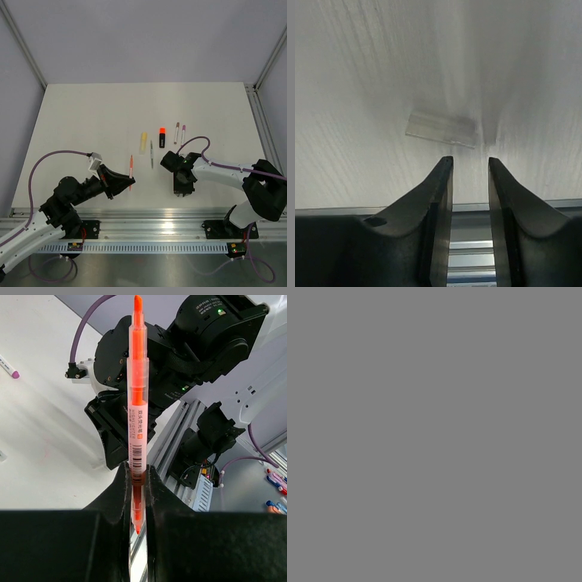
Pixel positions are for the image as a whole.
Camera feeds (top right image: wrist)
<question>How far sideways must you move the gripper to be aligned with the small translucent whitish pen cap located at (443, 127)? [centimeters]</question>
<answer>Left by 1.3 centimeters.</answer>
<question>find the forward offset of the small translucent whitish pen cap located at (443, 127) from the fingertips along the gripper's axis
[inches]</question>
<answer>0.5 inches.</answer>
